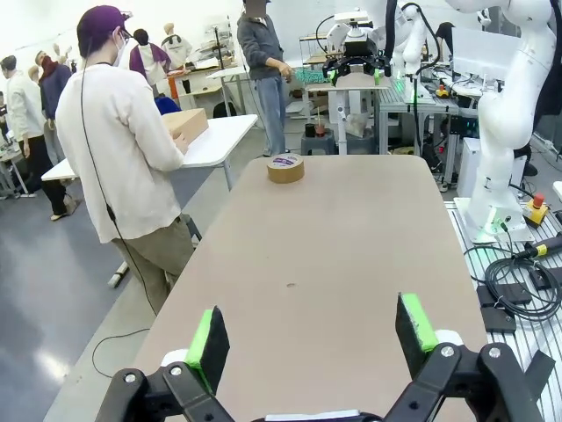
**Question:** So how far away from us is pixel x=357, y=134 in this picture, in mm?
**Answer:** 2577 mm

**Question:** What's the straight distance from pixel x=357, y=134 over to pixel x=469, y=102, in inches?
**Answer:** 50 in

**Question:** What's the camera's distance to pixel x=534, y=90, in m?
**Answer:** 0.56 m

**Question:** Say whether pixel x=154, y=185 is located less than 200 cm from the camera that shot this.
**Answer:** yes

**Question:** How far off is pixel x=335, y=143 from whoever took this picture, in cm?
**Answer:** 260 cm

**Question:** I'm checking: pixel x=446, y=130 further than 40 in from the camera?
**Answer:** yes

